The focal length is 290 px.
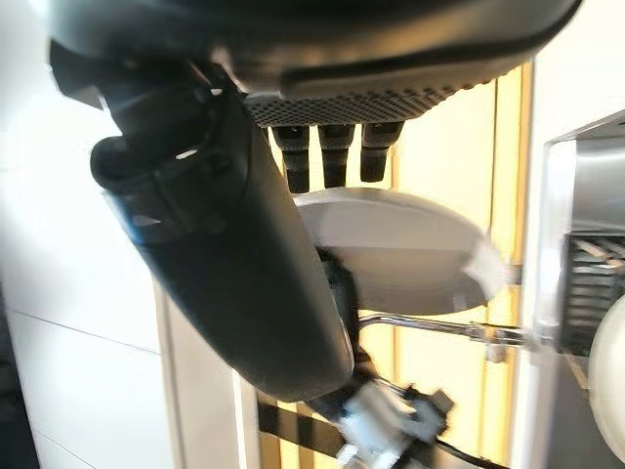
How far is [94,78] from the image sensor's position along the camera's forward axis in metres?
0.045

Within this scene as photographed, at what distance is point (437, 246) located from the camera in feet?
0.528

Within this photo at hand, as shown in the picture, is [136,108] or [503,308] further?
[503,308]

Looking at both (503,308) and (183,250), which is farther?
(503,308)

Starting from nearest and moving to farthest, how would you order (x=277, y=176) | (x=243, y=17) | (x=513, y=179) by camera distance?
(x=243, y=17)
(x=277, y=176)
(x=513, y=179)

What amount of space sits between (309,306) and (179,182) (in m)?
0.038

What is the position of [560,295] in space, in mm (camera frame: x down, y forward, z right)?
(83, 472, 395)

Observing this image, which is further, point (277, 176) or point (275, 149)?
point (275, 149)

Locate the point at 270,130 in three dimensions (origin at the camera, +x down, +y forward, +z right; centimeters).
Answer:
(-5.2, 13.6, -1.9)

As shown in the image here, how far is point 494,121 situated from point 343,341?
0.724 meters

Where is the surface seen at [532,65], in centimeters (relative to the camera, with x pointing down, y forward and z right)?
(-33.7, 56.0, 41.8)

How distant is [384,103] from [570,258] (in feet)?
1.817

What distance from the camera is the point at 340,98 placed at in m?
0.066

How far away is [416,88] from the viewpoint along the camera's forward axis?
59mm

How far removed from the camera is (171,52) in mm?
43

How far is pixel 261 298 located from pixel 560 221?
58.7 cm

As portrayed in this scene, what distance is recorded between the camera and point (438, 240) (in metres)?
0.159

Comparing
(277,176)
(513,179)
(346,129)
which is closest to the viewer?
(277,176)

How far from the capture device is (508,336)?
58.4 cm

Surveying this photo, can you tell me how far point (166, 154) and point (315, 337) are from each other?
0.052 meters

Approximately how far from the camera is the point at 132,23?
1.54 inches

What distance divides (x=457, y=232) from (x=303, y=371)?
0.120 metres

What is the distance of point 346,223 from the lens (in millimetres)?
163
